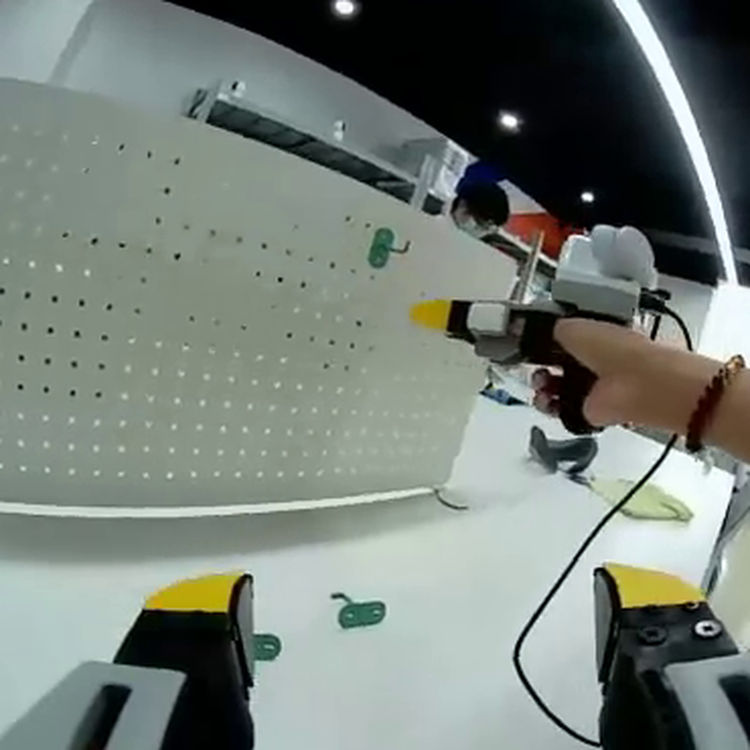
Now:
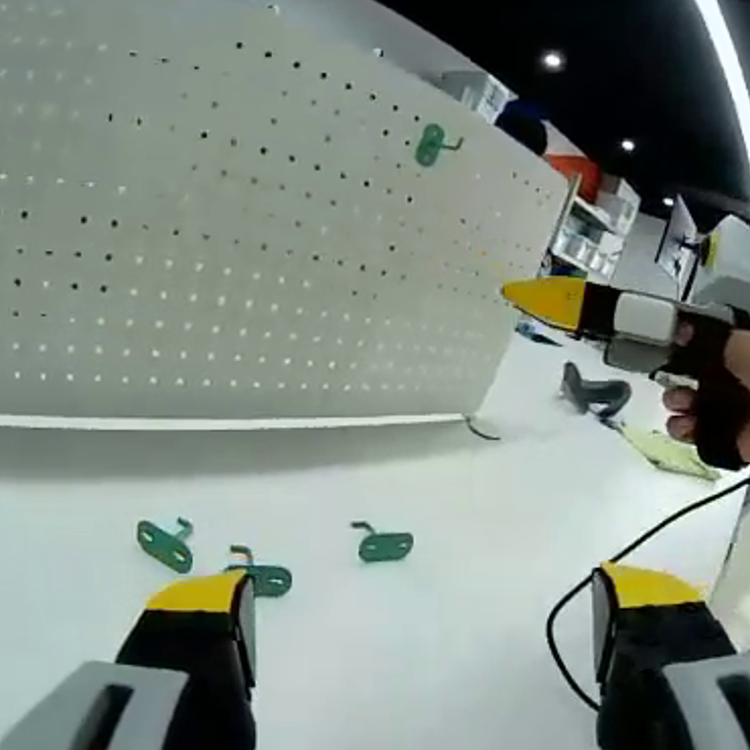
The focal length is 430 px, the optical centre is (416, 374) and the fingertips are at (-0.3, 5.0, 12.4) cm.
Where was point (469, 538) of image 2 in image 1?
[440, 602]
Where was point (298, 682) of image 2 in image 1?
[292, 733]
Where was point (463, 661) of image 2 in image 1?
[442, 712]
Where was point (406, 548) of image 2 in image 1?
[380, 614]
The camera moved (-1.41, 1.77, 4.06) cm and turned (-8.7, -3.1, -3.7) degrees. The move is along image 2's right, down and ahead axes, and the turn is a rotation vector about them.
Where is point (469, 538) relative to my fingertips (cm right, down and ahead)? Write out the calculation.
Match in image 1: (440, 602)
Lens distortion: too large to triangulate
Estimated depth ≈ 36.2 cm
Right of the camera ≈ 4.8 cm
Down from the camera ≈ 14.6 cm
From the fingertips = (right, down, depth) - fingertips = (4.8, 14.6, 36.2) - (-0.3, 5.0, 12.4) = (5.1, 9.6, 23.8) cm
If I closed now, would that point be between the fingertips? no
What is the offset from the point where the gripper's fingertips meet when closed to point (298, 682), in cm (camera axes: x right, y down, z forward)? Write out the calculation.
Match in image 1: (292, 733)
Lens distortion: too large to triangulate
Estimated depth ≈ 18.3 cm
Right of the camera ≈ -6.4 cm
Down from the camera ≈ 16.7 cm
From the fingertips = (right, down, depth) - fingertips = (-6.4, 16.7, 18.3) - (-0.3, 5.0, 12.4) = (-6.1, 11.7, 5.9) cm
If I closed now, would that point be between the fingertips? no
